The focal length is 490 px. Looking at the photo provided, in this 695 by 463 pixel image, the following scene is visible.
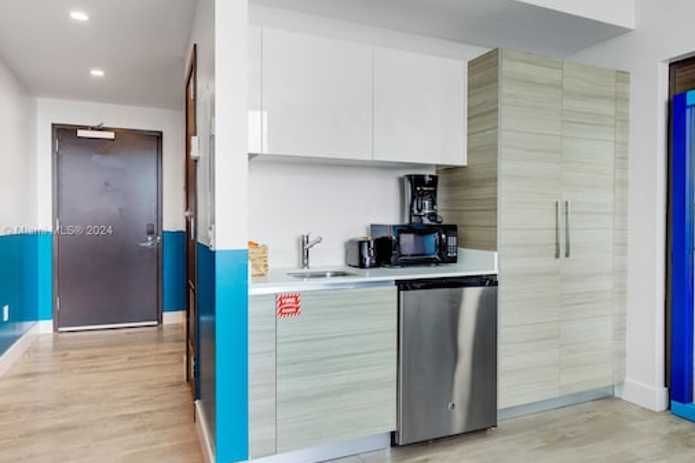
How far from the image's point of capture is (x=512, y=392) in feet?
9.17

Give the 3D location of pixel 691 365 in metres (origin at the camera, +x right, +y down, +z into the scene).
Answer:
(2.06, 0.80, 2.82)

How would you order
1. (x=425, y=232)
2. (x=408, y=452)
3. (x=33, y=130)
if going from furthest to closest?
(x=33, y=130) → (x=425, y=232) → (x=408, y=452)

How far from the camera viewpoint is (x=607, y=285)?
3099 millimetres

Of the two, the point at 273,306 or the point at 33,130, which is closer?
the point at 273,306

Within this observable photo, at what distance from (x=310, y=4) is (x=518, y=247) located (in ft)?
6.13

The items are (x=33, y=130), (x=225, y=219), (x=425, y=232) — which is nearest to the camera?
(x=225, y=219)

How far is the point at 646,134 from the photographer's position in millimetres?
3003

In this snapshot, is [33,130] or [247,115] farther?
[33,130]

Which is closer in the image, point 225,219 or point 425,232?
point 225,219

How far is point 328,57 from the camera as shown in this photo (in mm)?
2650

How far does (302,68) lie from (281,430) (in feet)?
5.87

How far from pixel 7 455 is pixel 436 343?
7.38 ft

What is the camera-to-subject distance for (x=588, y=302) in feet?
9.95

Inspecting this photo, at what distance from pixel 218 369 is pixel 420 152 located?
1628 mm

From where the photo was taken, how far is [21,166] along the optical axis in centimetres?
465

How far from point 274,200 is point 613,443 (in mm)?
2306

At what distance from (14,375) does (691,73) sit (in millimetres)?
5110

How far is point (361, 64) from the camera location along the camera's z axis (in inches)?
107

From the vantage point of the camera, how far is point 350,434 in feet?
7.78

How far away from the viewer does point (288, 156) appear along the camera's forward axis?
2.64m

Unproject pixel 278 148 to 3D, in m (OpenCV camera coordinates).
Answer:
(-0.35, -0.43, 2.57)

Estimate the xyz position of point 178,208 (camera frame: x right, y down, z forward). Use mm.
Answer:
(-1899, -257, 5662)
